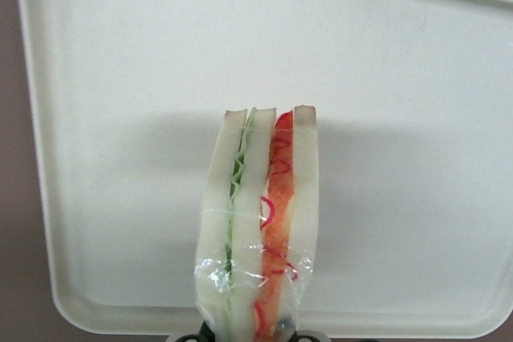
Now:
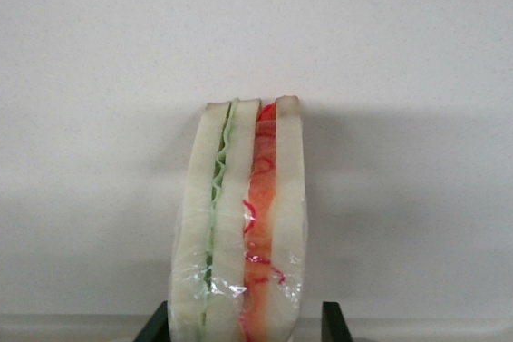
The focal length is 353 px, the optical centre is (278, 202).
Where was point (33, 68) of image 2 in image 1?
[163, 128]
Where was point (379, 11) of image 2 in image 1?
[402, 101]
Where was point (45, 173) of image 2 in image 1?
[158, 200]
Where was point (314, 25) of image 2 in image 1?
[359, 108]
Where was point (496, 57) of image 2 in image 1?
[476, 133]
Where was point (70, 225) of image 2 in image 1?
[168, 238]
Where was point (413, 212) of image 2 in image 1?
[416, 235]
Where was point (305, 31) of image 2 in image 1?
[353, 111]
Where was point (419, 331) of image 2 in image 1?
[414, 323]
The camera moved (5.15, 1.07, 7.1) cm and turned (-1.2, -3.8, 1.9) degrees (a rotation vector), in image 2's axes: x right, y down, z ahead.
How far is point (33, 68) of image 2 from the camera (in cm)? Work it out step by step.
Match in image 1: (163, 128)
Lens distortion: small
Corrected for the turn = (163, 128) rotated by (1.2, 3.8, -1.9) degrees = (185, 125)
Disparity in x = 185 - 33 = 152 px
Pixels from centre = 185 - 278 = -93 px
Depth = (focal length * move right - pixels from centre * move ahead) / disparity = (353 * 5.15 - (-93) * 7.1) / 152 = (1817.95 - (-660.3)) / 152 = 2478.25 / 152 = 16.3 cm
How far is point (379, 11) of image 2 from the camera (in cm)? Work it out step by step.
Match in image 1: (402, 101)
Lens distortion: small
Corrected for the turn = (402, 101) rotated by (1.2, 3.8, -1.9) degrees = (426, 86)
Disparity in y = 86 - 11 = 75 px
Pixels from centre = 86 - 202 = -116 px
Depth = (focal length * move down - pixels from centre * move ahead) / disparity = (353 * 1.07 - (-116) * 7.1) / 75 = (377.71 - (-823.6)) / 75 = 1201.31 / 75 = 16.0 cm
